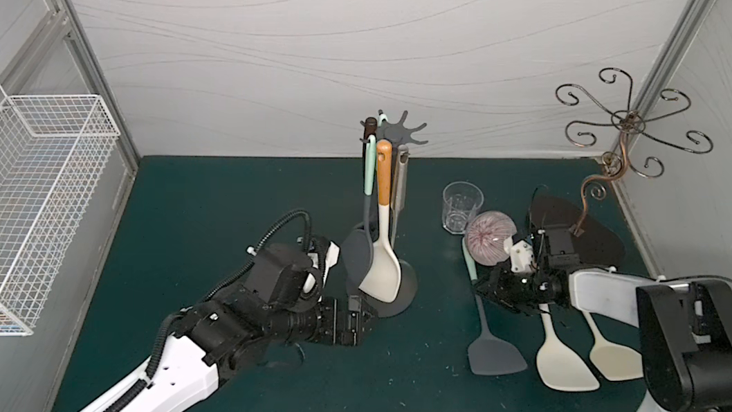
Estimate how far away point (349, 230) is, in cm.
92.6
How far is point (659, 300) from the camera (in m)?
0.525
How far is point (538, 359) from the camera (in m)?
0.896
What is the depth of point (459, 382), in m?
0.896
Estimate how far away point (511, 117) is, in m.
1.211
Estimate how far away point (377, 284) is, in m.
0.894
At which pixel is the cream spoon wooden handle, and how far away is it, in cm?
(383, 283), 89.5 cm
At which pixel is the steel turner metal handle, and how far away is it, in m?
(400, 161), 0.704 m
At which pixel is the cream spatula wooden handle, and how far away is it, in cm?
(559, 366), 88.7 cm
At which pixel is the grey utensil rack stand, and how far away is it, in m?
(398, 133), 0.715 m
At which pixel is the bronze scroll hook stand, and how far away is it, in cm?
(619, 113), 86.7 cm
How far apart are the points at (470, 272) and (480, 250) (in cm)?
6.5
